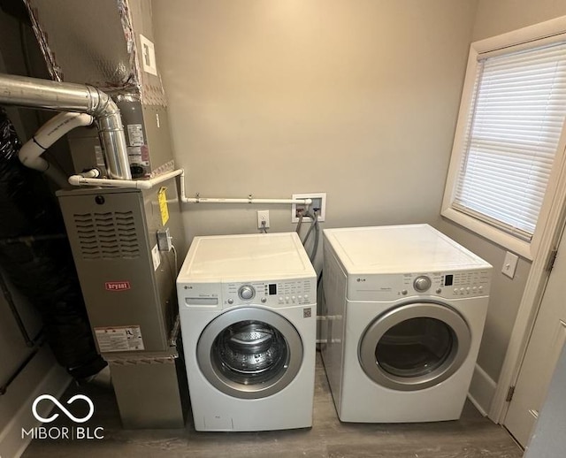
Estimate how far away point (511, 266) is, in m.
1.553
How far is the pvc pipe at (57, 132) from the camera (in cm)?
123.4
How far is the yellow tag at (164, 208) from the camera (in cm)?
148.8
